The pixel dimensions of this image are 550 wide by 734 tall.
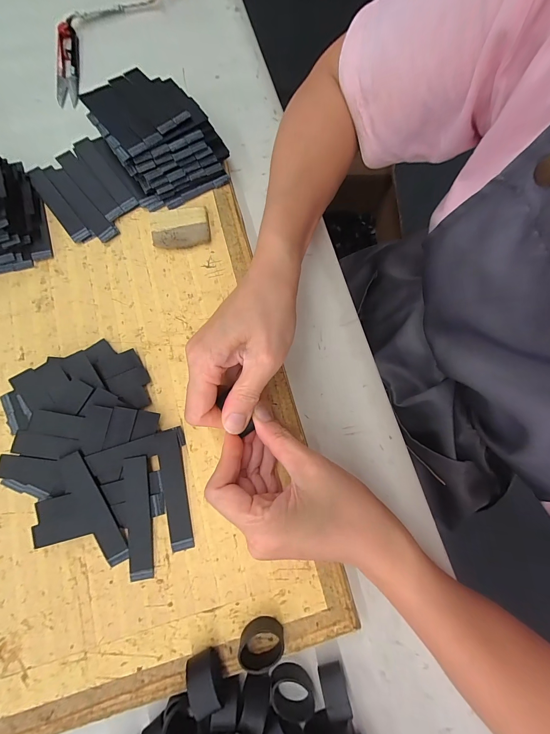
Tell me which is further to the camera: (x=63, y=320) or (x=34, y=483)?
(x=63, y=320)

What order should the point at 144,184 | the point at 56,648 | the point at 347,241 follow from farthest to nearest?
the point at 347,241 → the point at 144,184 → the point at 56,648

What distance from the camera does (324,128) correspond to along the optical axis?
25.7cm

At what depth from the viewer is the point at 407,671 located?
0.238 m

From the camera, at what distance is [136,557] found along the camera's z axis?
0.240 meters

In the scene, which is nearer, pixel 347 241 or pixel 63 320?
pixel 63 320

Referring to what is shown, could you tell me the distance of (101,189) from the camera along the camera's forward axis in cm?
30.1

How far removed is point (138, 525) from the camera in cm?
24.4

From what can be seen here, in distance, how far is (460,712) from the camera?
0.233 m

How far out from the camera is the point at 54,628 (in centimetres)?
23.0

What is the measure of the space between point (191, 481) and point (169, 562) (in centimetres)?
6.1

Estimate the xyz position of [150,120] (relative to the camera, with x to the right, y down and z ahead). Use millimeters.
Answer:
(-120, -237, 297)

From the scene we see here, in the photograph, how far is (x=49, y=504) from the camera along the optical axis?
9.16 inches

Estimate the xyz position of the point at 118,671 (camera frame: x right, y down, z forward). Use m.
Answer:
(-0.115, 0.222, 0.225)

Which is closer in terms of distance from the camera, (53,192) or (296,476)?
(296,476)

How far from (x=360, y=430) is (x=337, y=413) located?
25mm

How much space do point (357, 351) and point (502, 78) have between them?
19.9cm

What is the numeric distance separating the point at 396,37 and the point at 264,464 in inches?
12.71

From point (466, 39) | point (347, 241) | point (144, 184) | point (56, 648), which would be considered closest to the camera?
point (466, 39)

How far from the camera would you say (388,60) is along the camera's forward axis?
0.224 m

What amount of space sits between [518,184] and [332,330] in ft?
0.533

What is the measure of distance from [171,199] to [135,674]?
39.6 centimetres

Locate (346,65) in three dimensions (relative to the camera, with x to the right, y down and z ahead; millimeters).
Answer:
(58, -245, 251)
